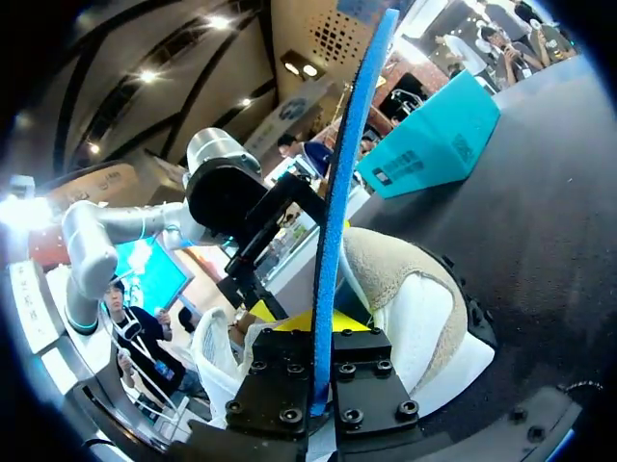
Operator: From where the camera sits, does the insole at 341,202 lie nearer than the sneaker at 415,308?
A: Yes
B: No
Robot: A
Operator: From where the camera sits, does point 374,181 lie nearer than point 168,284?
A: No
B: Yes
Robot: B
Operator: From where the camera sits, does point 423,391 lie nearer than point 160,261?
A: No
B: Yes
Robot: B
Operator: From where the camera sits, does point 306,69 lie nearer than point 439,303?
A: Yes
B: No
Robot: B
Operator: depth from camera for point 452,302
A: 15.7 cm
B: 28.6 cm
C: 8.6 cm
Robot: C
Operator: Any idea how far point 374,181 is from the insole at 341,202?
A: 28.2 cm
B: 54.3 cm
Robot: B
